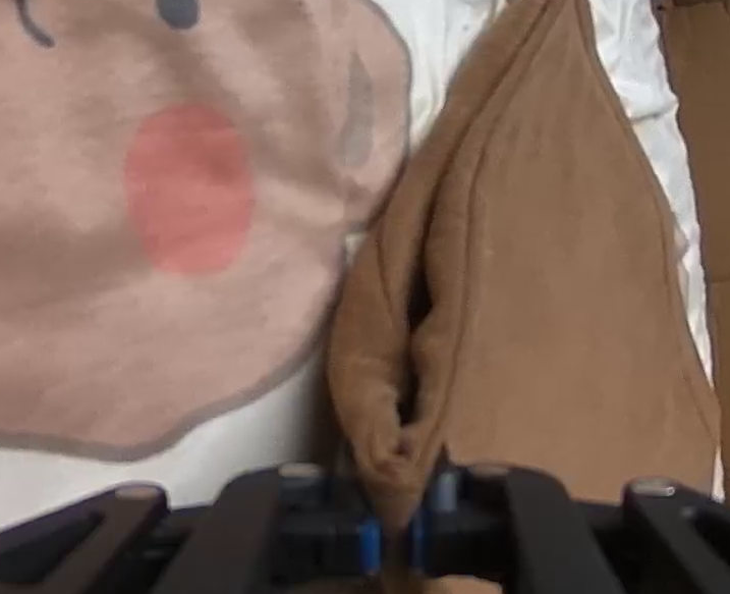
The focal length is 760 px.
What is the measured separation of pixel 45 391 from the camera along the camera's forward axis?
11.8 centimetres

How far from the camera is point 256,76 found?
15.5 cm

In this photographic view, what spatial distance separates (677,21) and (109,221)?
2.277ft

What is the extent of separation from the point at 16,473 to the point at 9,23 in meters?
0.074

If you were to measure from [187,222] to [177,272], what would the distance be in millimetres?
10

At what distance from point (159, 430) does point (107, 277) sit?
1.21 inches

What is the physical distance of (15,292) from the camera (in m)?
0.113

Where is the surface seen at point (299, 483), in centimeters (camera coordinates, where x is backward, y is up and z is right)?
(-10.3, -2.6, -0.9)

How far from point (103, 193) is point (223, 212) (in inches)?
1.22

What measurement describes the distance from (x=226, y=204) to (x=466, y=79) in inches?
4.55

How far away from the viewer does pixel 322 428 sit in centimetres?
17.2

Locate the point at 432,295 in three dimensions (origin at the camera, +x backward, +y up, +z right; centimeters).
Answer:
(-17.1, 0.0, 1.5)

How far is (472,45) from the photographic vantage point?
0.254 metres

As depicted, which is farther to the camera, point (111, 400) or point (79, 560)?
point (111, 400)

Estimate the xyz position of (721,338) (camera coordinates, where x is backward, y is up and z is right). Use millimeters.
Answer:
(-673, -45, 345)

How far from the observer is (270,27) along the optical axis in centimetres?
15.5

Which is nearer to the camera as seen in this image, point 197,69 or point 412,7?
point 197,69

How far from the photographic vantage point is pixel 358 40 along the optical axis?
0.652 feet

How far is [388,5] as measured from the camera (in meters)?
0.213

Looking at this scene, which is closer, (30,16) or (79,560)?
(79,560)

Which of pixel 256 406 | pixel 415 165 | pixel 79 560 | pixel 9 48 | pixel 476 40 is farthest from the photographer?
pixel 476 40

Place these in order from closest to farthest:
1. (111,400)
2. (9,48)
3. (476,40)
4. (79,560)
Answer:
(79,560), (9,48), (111,400), (476,40)

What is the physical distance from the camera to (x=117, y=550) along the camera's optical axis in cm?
7.8
